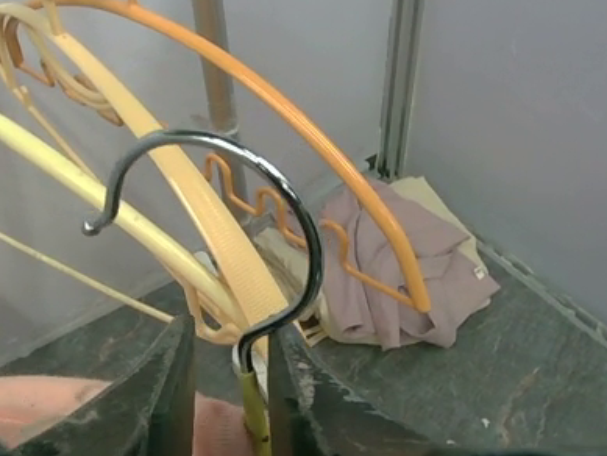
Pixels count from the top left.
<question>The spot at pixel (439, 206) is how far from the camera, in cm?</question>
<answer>I'd say 86.1 centimetres.</answer>
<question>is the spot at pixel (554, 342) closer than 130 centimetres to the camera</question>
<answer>yep</answer>
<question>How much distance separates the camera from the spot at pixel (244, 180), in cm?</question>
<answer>That's 49.8 centimetres.</answer>
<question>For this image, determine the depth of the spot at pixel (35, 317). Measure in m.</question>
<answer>0.721 metres, roughly.</answer>
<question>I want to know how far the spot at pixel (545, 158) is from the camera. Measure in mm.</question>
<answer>761 millimetres.</answer>
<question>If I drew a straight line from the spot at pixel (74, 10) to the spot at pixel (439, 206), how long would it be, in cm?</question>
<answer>Best guess: 53.3 centimetres.</answer>
